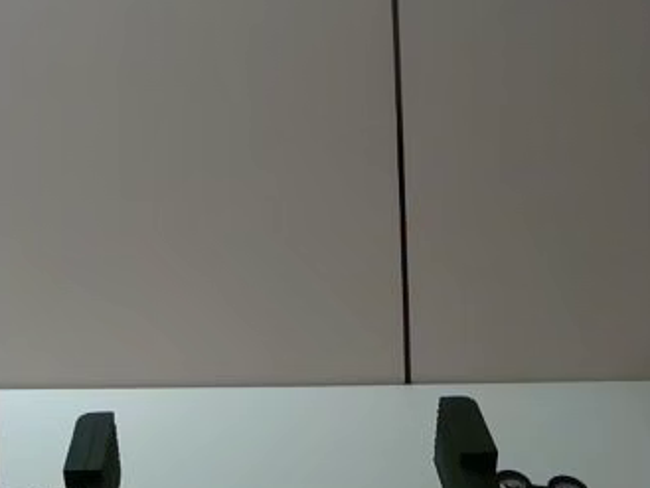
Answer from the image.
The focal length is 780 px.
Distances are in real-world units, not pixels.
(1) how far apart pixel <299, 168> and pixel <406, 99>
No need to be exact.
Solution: 9 centimeters.
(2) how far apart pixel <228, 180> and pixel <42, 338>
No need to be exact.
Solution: 20 centimeters.
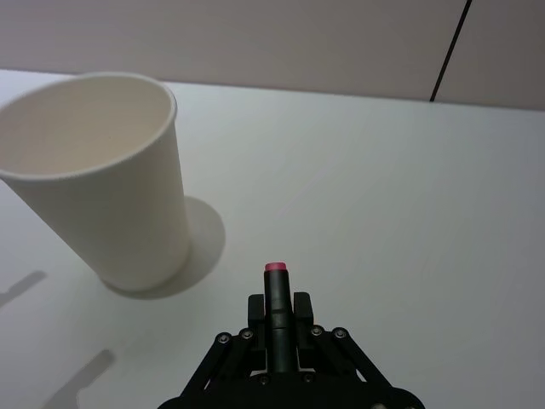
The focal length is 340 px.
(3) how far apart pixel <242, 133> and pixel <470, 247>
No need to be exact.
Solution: 23 centimeters.
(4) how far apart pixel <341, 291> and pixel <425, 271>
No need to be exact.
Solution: 6 centimeters.
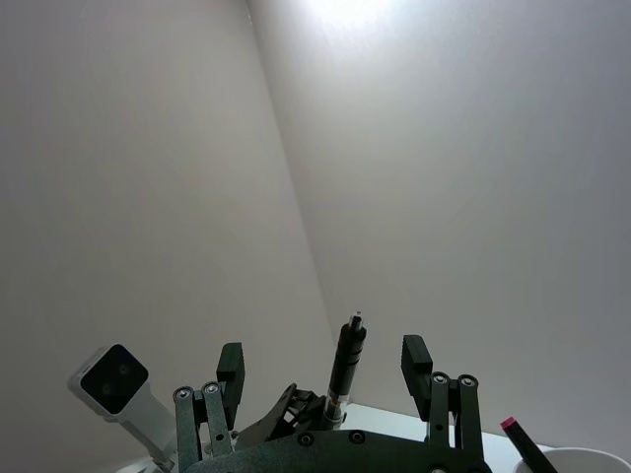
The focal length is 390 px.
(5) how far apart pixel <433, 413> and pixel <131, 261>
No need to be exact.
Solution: 62 centimeters.
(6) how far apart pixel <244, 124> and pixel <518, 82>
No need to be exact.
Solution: 57 centimeters.
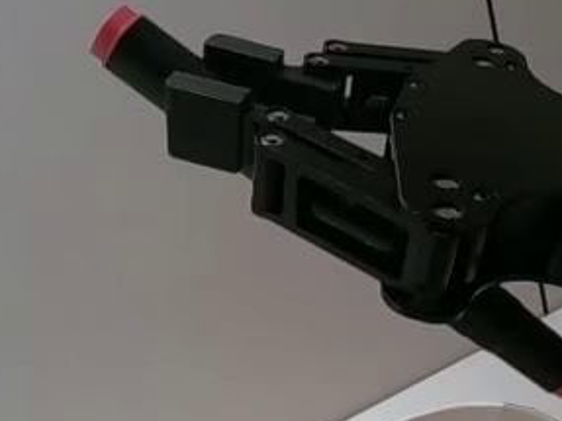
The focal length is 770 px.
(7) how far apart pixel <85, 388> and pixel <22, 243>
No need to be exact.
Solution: 9 centimeters.
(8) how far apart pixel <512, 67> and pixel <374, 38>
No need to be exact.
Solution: 30 centimeters.
